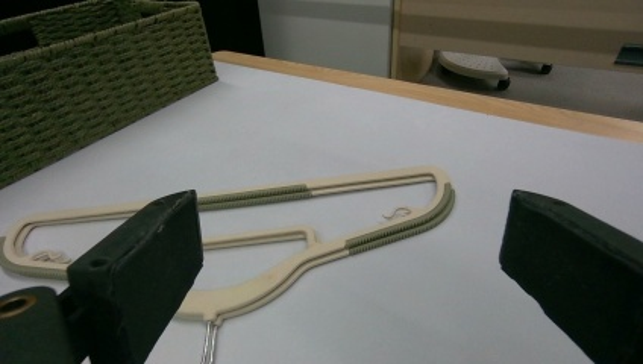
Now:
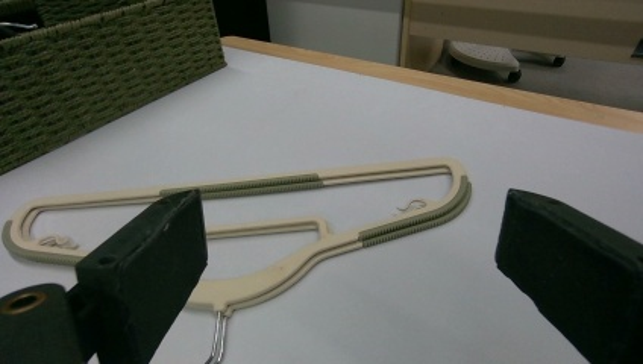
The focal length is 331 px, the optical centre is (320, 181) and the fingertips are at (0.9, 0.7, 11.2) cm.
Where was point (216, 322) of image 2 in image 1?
[206, 331]
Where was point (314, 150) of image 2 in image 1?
[303, 162]
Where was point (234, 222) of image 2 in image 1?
[224, 233]
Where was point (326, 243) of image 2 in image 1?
[315, 251]
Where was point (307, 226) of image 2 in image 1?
[295, 236]
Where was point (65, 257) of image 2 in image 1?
[59, 271]
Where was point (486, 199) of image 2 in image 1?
[470, 205]
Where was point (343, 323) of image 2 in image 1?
[331, 329]
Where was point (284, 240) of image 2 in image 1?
[273, 249]
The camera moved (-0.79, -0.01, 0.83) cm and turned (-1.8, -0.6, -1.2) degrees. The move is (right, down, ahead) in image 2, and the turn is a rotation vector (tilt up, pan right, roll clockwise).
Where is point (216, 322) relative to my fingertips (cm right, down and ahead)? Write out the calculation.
Same point in image 1: (206, 331)
Lens distortion: small
Corrected for the turn = (206, 331) rotated by (1.8, 0.6, 1.2) degrees = (208, 316)
Disparity in x = 208 - 216 = -8 px, too small to triangulate
Depth ≈ 21.4 cm
Right of the camera = (x - centre x) × depth / focal length = (216 - 320) × 21.4 / 331 = -6.7 cm
Down from the camera = (y - centre y) × depth / focal length = (322 - 181) × 21.4 / 331 = 9.1 cm
Offset = (right, down, depth) - fingertips = (-6.7, 9.1, 21.4) - (0.9, 0.7, 11.2) = (-7.6, 8.4, 10.2) cm
Is that point where the fingertips would close? no
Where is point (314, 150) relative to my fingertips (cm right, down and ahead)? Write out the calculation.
Same point in image 1: (303, 162)
Lens distortion: small
Corrected for the turn = (303, 162) rotated by (1.8, 0.6, 1.2) degrees = (307, 151)
Disparity in x = 307 - 314 = -7 px, too small to triangulate
Depth ≈ 35.2 cm
Right of the camera = (x - centre x) × depth / focal length = (314 - 320) × 35.2 / 331 = -0.6 cm
Down from the camera = (y - centre y) × depth / focal length = (150 - 181) × 35.2 / 331 = -3.3 cm
Offset = (right, down, depth) - fingertips = (-0.6, -3.3, 35.2) - (0.9, 0.7, 11.2) = (-1.5, -4.0, 24.0) cm
Is that point where the fingertips would close? no
